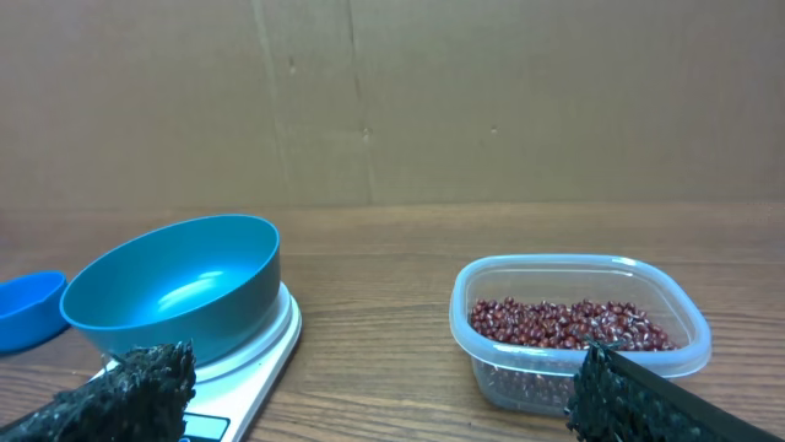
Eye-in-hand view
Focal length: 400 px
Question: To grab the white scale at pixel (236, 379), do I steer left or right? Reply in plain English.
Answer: Relative to the end effector, the white scale at pixel (236, 379) falls on the left.

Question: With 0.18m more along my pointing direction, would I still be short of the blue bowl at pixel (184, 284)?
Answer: Yes

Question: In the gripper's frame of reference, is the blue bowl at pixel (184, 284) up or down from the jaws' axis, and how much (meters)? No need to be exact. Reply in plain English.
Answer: The gripper's vertical error to the blue bowl at pixel (184, 284), expressed in its own frame, is 0.15m down.

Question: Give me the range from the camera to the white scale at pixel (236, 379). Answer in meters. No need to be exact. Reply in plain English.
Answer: Relative to the camera, the white scale at pixel (236, 379) sits at a depth of 0.31m.

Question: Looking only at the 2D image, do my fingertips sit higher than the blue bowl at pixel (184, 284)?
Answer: No.

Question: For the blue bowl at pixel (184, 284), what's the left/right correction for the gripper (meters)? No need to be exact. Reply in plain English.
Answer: I need to move sideways to line up with the blue bowl at pixel (184, 284), and the move is 0.21m to the left.

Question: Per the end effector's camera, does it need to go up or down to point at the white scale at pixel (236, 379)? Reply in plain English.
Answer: Per the wrist feed, pointing the jaws at the white scale at pixel (236, 379) needs a move down.

